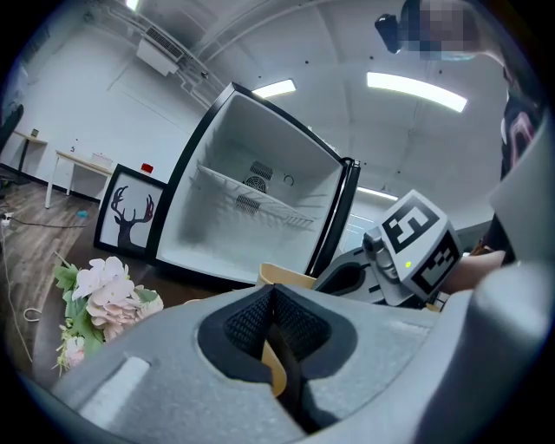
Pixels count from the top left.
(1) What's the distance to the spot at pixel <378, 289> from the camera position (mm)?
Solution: About 108 mm.
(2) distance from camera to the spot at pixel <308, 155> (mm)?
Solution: About 394 mm.
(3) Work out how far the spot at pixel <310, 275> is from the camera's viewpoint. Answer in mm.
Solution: About 367 mm.
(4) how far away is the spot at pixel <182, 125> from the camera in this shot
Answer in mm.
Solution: About 2157 mm.
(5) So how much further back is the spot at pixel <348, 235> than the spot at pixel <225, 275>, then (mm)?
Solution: About 3919 mm.
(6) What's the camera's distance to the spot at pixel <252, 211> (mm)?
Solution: About 503 mm.
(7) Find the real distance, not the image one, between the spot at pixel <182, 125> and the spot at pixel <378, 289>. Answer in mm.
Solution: About 3681 mm.
